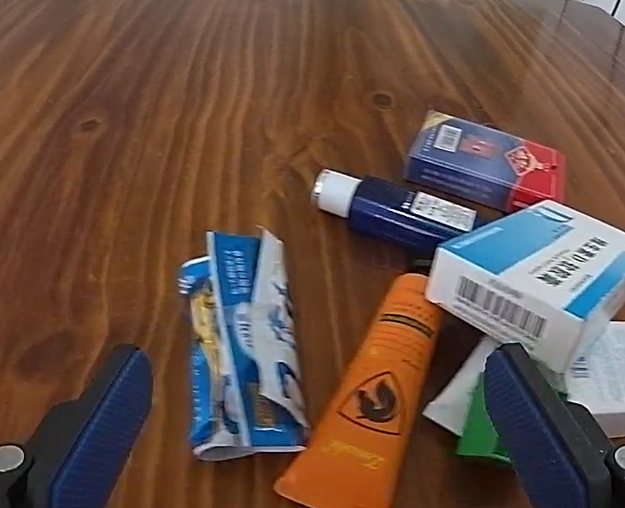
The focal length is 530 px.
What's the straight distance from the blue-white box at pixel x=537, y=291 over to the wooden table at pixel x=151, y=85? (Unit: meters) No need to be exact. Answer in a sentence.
The blue-white box at pixel x=537, y=291 and the wooden table at pixel x=151, y=85 are 0.29 m apart.
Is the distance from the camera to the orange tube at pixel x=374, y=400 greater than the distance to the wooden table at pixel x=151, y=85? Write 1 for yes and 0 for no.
0
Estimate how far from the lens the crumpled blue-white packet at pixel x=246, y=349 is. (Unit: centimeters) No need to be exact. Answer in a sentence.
Along the camera's viewing axis, the crumpled blue-white packet at pixel x=246, y=349 is 18 cm out.
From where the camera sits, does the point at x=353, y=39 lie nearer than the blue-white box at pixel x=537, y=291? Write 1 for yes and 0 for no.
0
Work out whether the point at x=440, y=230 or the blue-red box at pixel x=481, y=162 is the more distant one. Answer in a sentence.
Of the point at x=440, y=230 and the blue-red box at pixel x=481, y=162, the camera is farther from the blue-red box at pixel x=481, y=162.
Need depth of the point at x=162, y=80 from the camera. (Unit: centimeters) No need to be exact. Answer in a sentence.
The distance from the camera to the point at x=162, y=80 is 35 cm.
